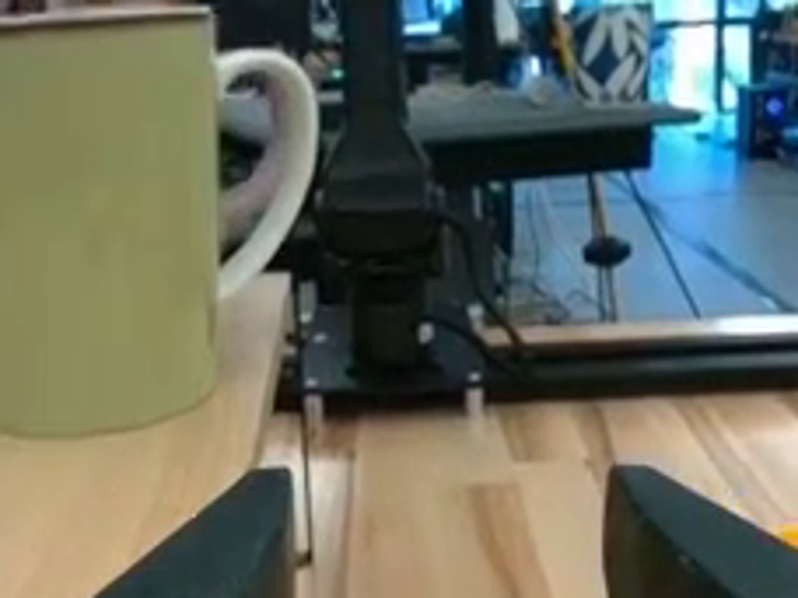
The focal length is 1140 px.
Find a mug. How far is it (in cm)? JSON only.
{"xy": [57, 103], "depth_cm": 28.4}
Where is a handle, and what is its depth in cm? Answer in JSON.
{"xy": [288, 162], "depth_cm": 38.5}
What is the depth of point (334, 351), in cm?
81.1
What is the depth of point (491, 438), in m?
0.718
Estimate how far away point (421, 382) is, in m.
0.772
